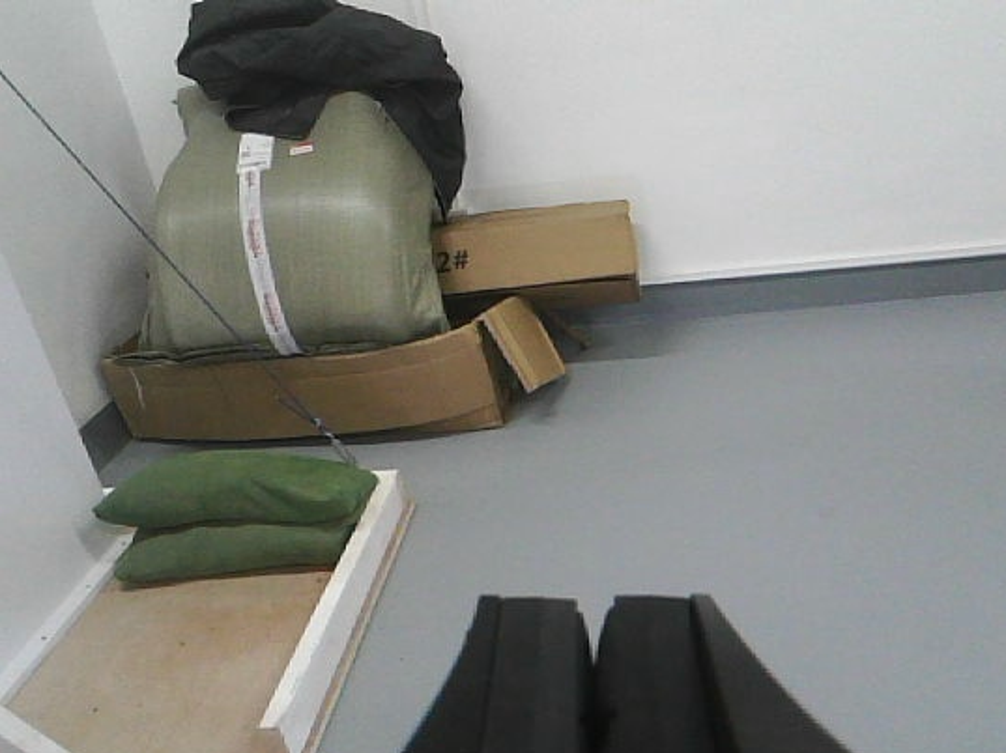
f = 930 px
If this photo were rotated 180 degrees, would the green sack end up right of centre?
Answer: Yes
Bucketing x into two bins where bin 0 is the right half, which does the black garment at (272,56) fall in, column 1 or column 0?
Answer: Column 1
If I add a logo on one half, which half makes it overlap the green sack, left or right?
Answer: Left
